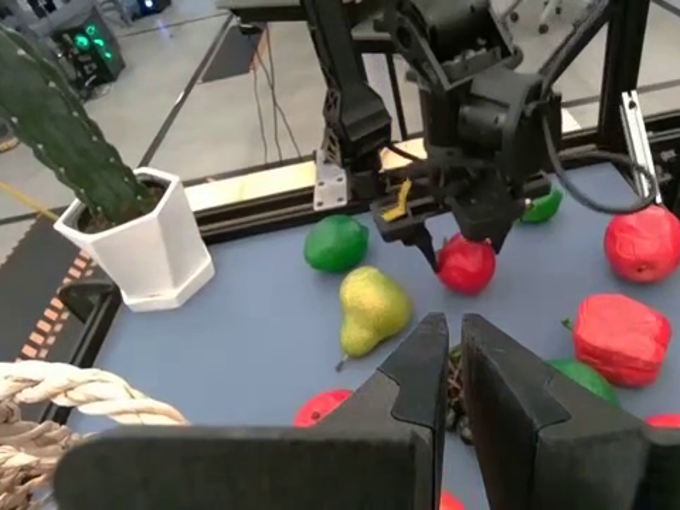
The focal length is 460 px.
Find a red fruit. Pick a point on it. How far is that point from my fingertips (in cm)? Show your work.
Where the fingertips would meet: pixel (452, 339), depth: about 11.0 cm
Red fruit: pixel (643, 234), depth: about 47.4 cm
Forward = object depth - fingertip depth = 47.4 - 11.0 = 36.4 cm
Right of the fingertips: about 23.3 cm
Down from the fingertips: about -4.5 cm
Straight-line distance = sqrt(forward^2 + right^2 + down^2) = sqrt(36.4^2 + 23.3^2 + (-4.5)^2) = 43.5 cm
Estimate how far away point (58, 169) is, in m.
0.482
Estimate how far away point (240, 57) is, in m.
4.038
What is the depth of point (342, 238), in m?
0.576
